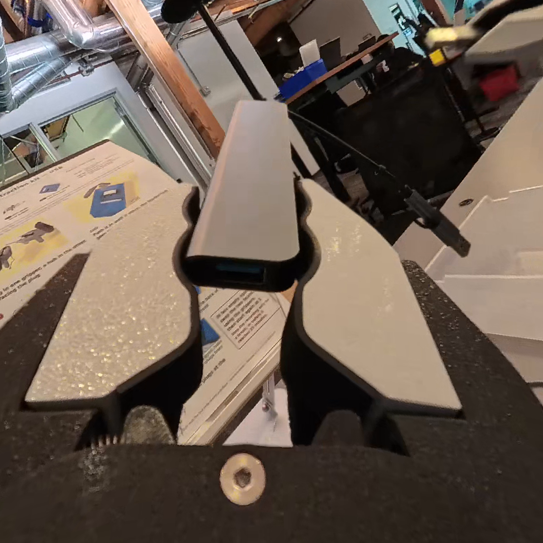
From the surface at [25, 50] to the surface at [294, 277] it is 378.3 cm.
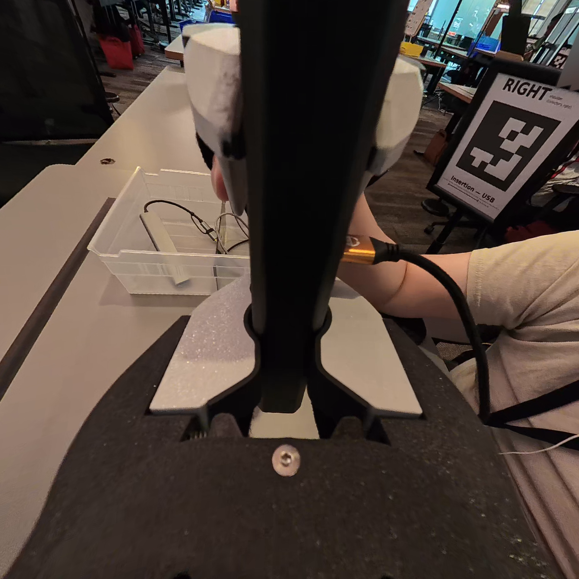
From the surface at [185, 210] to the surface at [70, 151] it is 105.7 cm.
